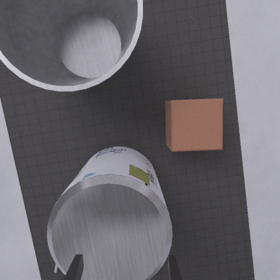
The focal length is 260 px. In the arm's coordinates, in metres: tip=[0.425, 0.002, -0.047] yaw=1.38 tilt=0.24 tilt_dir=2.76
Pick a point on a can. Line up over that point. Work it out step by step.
Can: pixel (112, 219)
Where the gripper would land: (126, 232)
Offset right in the picture ~ -0.008 m
Offset up in the picture ~ 0.008 m
Picture right, in the arm's axes = (cos(yaw), sin(yaw)) = (cos(1.38), sin(1.38)) = (0.190, 0.982)
Picture up, in the arm's axes = (-sin(yaw), cos(yaw)) = (-0.982, 0.190)
Move = offset right * picture right + offset up * picture up = -0.008 * (0.190, 0.982) + 0.008 * (-0.982, 0.190) = (-0.009, -0.006) m
New position = tip + move = (0.425, 0.002) + (-0.009, -0.006) = (0.416, -0.004) m
Distance to move = sqrt((-0.009)**2 + (-0.006)**2) = 0.011 m
Lined up already (within 0.02 m)? 0.011 < 0.02, so yes
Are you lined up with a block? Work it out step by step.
Block: pixel (194, 125)
Where the gripper would land: (126, 232)
Offset right in the picture ~ 0.054 m
Offset up in the picture ~ 0.055 m
Picture right, in the arm's axes = (cos(yaw), sin(yaw)) = (cos(1.38), sin(1.38)) = (0.190, 0.982)
Picture up, in the arm's axes = (-sin(yaw), cos(yaw)) = (-0.982, 0.190)
Move = offset right * picture right + offset up * picture up = 0.054 * (0.190, 0.982) + 0.055 * (-0.982, 0.190) = (-0.044, 0.063) m
New position = tip + move = (0.425, 0.002) + (-0.044, 0.063) = (0.381, 0.065) m
Distance to move = sqrt((-0.044)**2 + 0.063**2) = 0.077 m
Lined up (within 0.02 m)? 0.077 >= 0.02, so no
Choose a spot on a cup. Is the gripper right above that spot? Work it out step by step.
Cup: pixel (62, 38)
Where the gripper would land: (126, 232)
Offset right in the picture ~ -0.058 m
Offset up in the picture ~ 0.131 m
Picture right, in the arm's axes = (cos(yaw), sin(yaw)) = (cos(1.38), sin(1.38)) = (0.190, 0.982)
Picture up, in the arm's axes = (-sin(yaw), cos(yaw)) = (-0.982, 0.190)
Move = offset right * picture right + offset up * picture up = -0.058 * (0.190, 0.982) + 0.131 * (-0.982, 0.190) = (-0.140, -0.032) m
New position = tip + move = (0.425, 0.002) + (-0.140, -0.032) = (0.285, -0.030) m
Distance to move = sqrt((-0.140)**2 + (-0.032)**2) = 0.144 m
Lined up (within 0.02 m)? 0.144 >= 0.02, so no
